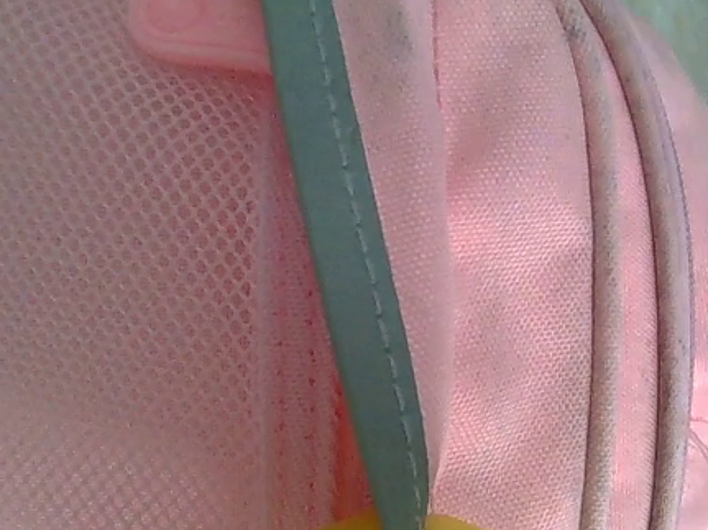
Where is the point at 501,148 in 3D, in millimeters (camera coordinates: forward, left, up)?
(117, -27, 21)

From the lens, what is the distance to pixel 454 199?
0.115m

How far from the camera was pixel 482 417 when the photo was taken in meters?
0.111

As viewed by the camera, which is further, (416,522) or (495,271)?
(495,271)

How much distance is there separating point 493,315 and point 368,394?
4.5cm

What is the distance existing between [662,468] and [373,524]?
70mm

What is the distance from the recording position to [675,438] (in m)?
0.120

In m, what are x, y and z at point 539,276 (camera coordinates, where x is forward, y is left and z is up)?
(0.117, -0.034, -0.002)

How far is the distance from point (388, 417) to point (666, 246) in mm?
78

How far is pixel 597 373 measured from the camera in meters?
0.116

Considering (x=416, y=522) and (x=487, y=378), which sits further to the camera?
(x=487, y=378)

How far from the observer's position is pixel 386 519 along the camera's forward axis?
0.073 m

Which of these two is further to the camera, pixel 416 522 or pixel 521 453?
pixel 521 453

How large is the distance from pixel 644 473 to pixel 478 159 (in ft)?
0.227

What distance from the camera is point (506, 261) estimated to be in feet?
0.379

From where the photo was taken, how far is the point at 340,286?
0.080 m

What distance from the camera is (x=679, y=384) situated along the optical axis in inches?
4.77

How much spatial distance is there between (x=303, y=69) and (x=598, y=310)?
0.229 feet

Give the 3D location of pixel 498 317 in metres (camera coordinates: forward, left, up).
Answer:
(0.114, -0.026, -0.010)

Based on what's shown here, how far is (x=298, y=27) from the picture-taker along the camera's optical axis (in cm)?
8.8

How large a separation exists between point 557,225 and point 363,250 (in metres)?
0.052
